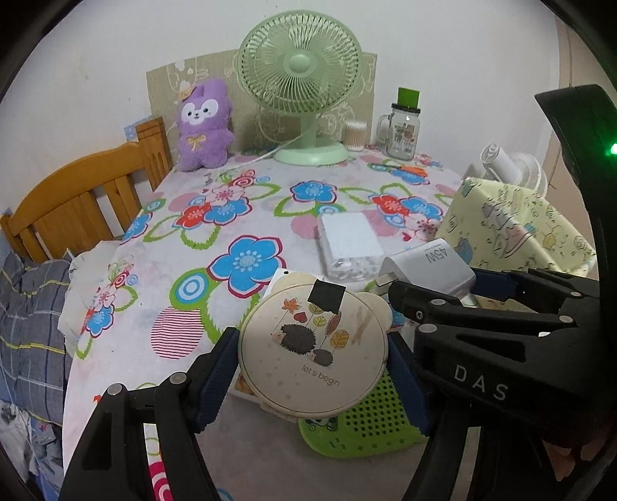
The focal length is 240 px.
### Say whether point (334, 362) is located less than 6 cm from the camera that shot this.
no

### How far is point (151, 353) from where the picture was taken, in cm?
Maybe 16.6 cm.

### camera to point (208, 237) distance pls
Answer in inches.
About 11.1 in.

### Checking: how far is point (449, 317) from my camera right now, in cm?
Roughly 8.5 cm.

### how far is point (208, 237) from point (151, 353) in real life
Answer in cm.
roughly 16.2 cm

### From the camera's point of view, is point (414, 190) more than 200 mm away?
yes

